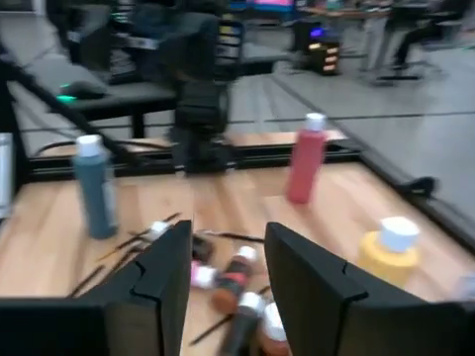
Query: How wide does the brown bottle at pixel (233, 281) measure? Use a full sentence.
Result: From the image, the width of the brown bottle at pixel (233, 281) is estimated at 3.3 cm.
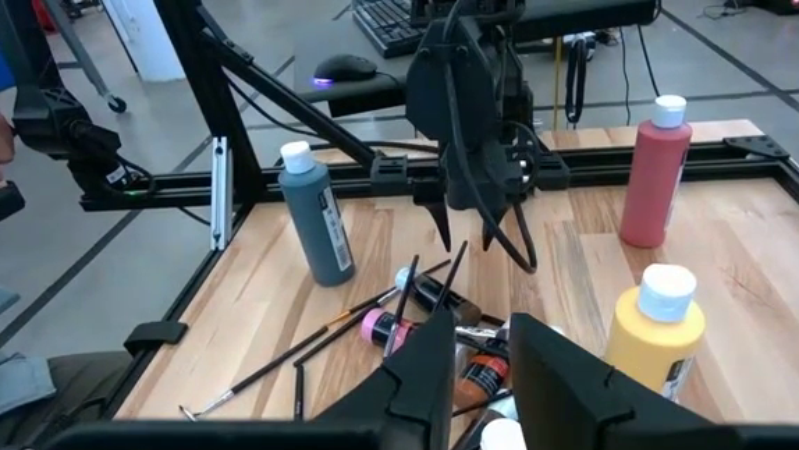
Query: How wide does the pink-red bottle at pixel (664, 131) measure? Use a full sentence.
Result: From the image, the width of the pink-red bottle at pixel (664, 131) is estimated at 4.8 cm.
